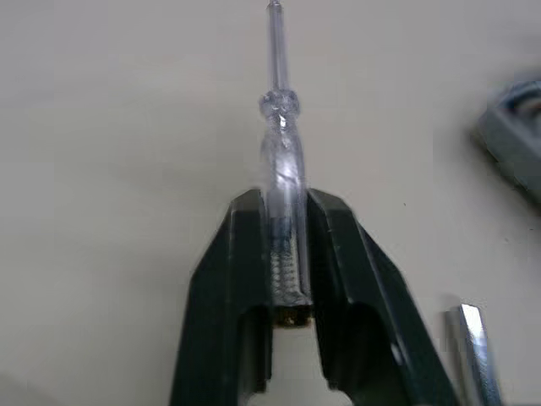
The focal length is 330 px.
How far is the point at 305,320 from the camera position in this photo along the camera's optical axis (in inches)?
3.02

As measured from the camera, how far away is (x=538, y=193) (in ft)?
0.45

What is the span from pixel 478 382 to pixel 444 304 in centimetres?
2.6

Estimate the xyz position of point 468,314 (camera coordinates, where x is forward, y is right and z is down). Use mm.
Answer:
(117, 71, 41)

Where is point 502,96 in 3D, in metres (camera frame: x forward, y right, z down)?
(0.149, 0.106, -0.048)

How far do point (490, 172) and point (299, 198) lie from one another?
10.8cm

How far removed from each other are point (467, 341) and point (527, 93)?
0.11 metres

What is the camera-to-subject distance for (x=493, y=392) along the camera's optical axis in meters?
0.10

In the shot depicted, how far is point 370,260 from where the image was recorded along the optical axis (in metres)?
0.06

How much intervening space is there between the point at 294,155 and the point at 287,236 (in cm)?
2.7

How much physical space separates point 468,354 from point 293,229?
8.2 centimetres

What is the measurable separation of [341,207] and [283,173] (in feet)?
0.07

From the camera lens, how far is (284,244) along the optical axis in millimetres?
81

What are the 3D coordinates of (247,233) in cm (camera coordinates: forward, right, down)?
(7.1, -0.5, 0.7)

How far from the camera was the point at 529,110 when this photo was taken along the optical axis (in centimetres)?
14.5

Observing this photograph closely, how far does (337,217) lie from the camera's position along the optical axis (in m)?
0.07

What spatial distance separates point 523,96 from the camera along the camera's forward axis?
0.477ft

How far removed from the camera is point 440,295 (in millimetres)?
121
